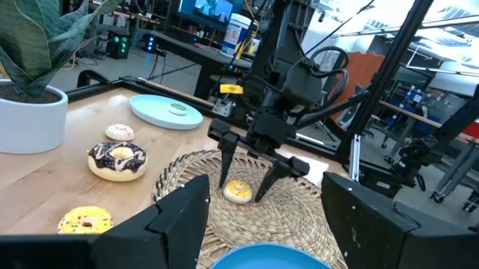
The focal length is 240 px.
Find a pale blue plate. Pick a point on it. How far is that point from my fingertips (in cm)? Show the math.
Where the fingertips would meet: pixel (264, 179), depth ≈ 11.0 cm
Pale blue plate: pixel (148, 104), depth ≈ 62.6 cm
Ahead = object depth − fingertip depth = 62.6 − 11.0 = 51.6 cm
Right of the fingertips ≈ -25.1 cm
Down from the fingertips ≈ -10.4 cm
Distance = √(ahead² + right² + down²) = √(51.6² + (-25.1)² + (-10.4)²) = 58.3 cm
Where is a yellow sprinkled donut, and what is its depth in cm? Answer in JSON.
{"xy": [88, 220], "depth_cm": 25.7}
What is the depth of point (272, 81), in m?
0.432
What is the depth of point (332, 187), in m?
0.093
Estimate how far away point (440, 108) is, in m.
3.892
